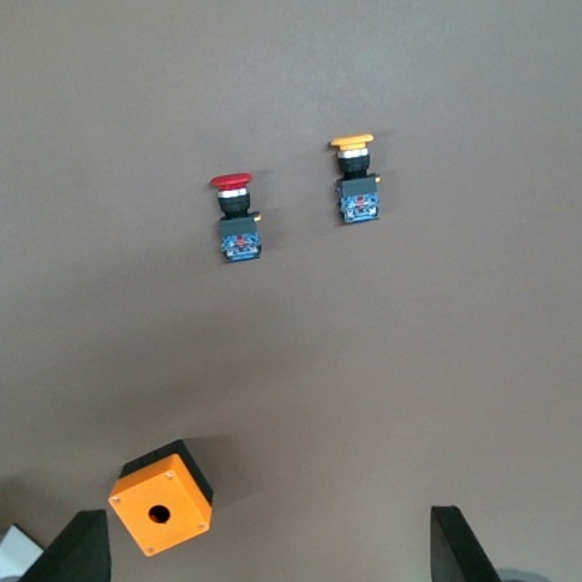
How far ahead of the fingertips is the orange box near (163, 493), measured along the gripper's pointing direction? 13.9 in
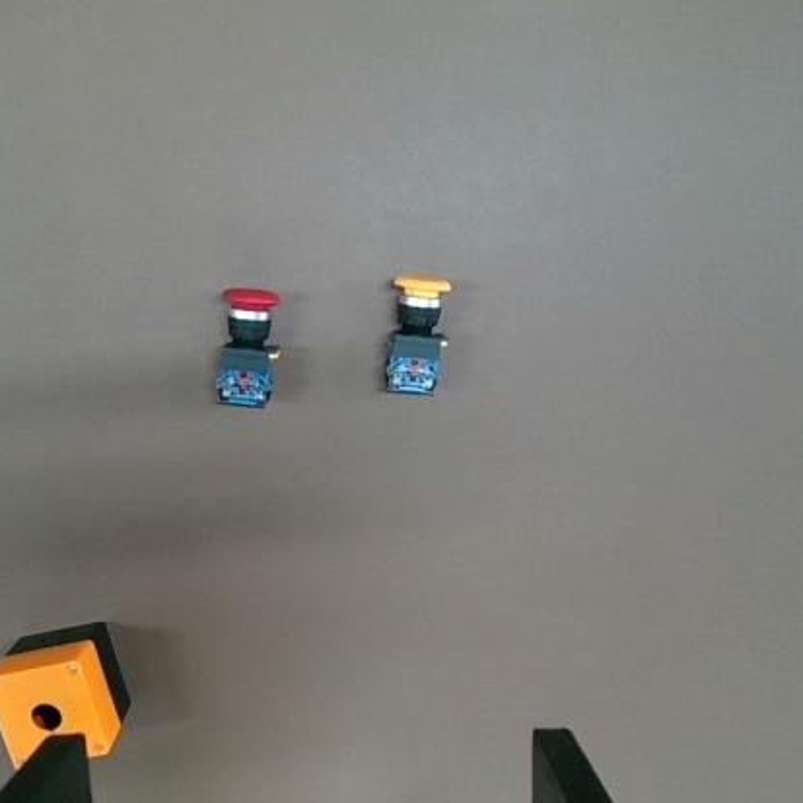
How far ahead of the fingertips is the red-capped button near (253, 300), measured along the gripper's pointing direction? 13.9 in
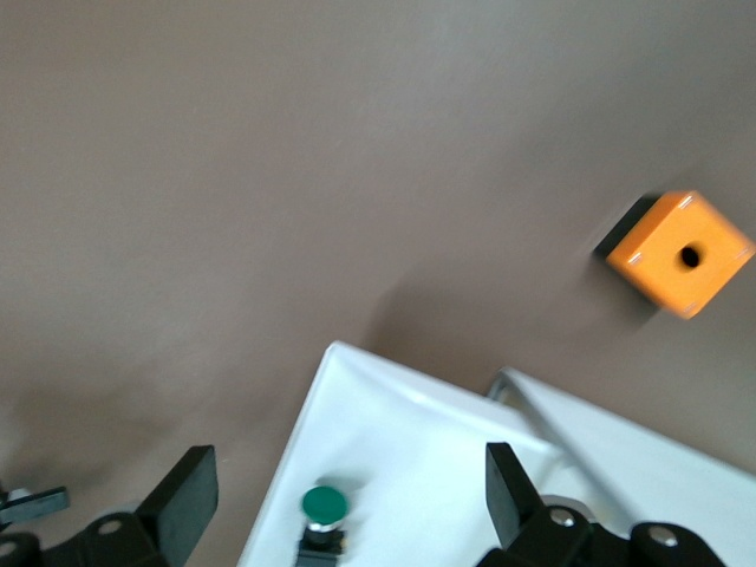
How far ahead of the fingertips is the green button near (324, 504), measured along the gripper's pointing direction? 7.1 in
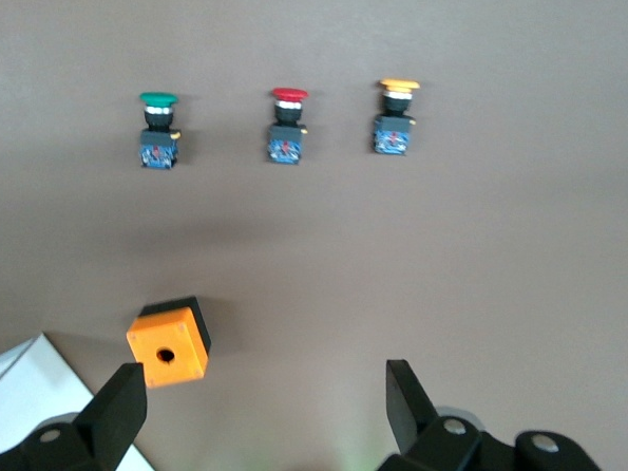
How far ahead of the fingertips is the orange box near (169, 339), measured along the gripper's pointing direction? 11.7 in
